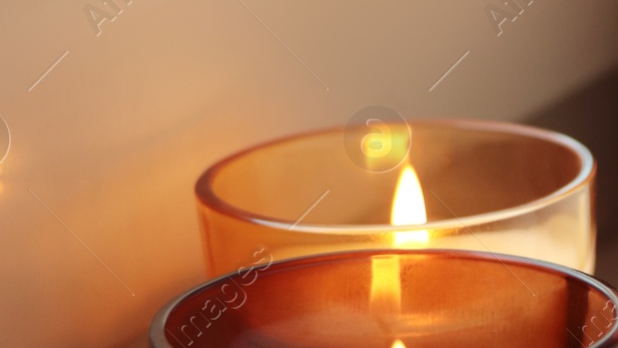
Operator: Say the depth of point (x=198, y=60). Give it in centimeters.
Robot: 40.9 centimeters
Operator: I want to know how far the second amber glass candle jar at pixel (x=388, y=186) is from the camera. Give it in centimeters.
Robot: 42.3 centimeters
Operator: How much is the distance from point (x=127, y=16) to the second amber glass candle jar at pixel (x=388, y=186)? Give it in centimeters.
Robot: 6.3 centimeters
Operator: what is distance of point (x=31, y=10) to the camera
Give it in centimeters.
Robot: 37.0 centimeters
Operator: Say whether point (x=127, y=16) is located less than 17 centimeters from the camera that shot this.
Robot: no
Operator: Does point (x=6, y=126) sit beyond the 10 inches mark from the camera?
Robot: yes
